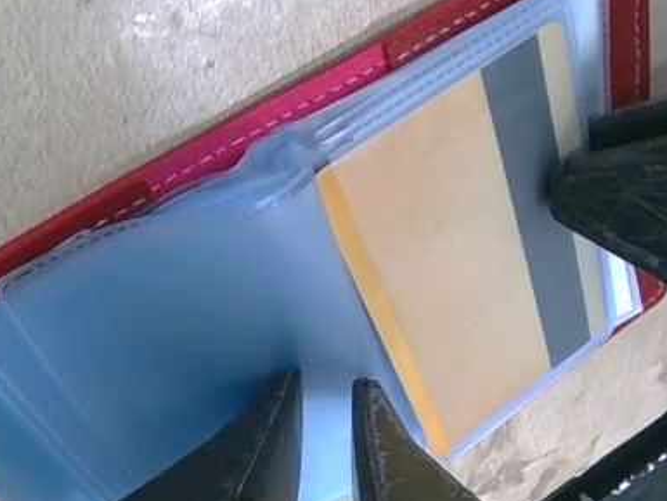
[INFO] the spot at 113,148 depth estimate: 11 centimeters
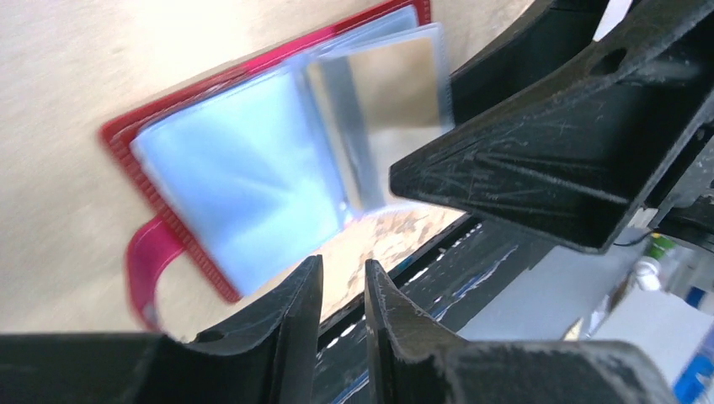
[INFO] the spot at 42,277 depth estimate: 13 centimeters
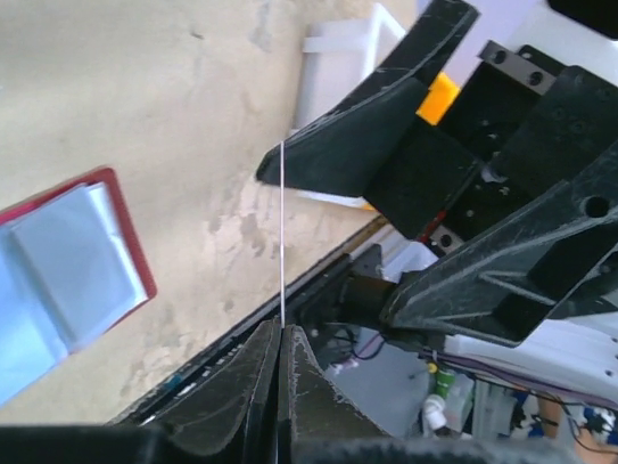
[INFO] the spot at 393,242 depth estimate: 73 centimeters
